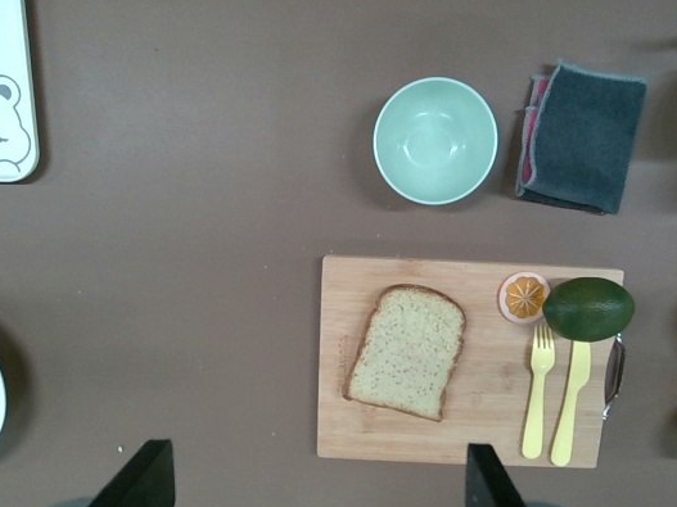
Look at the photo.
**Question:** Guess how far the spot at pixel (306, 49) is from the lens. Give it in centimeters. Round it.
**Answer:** 53 centimeters

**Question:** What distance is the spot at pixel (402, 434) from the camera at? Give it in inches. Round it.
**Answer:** 22 inches

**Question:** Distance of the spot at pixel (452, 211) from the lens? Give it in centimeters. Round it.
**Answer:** 54 centimeters

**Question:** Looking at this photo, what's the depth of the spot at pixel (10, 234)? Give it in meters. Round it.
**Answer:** 0.57 meters

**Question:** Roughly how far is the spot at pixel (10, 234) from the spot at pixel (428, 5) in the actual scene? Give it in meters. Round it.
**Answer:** 0.52 meters

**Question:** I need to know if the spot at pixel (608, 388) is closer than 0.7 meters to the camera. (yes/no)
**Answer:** Yes

